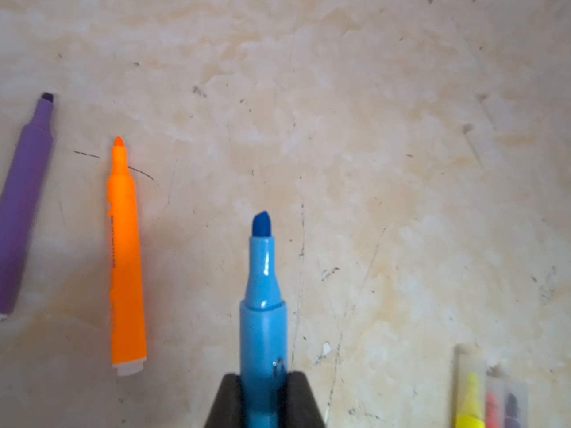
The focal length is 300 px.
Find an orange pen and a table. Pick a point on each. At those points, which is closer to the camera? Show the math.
Orange pen: pixel (125, 258), depth ~ 15.4 cm
Table: pixel (430, 143), depth ~ 26.9 cm
Depths: 15.4 < 26.9
Closer to the camera: orange pen
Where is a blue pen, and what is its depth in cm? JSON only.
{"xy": [262, 318], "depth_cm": 8.4}
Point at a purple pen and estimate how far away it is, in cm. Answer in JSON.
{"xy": [14, 216], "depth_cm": 14.7}
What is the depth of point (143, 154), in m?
0.19
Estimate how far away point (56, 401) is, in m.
0.14
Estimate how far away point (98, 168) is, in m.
0.18
